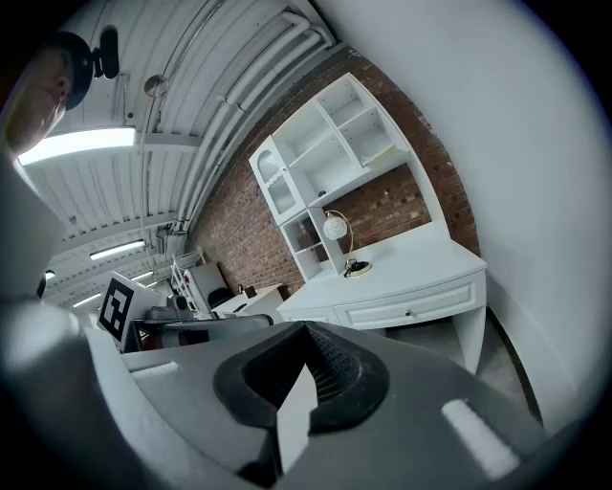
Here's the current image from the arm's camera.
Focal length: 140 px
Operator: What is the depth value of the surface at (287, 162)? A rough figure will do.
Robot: Looks like 981 millimeters.
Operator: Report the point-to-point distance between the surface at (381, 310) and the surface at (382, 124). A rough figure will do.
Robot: roughly 1079 millimeters
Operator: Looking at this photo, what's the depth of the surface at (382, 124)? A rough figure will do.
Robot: Maybe 708 millimeters.
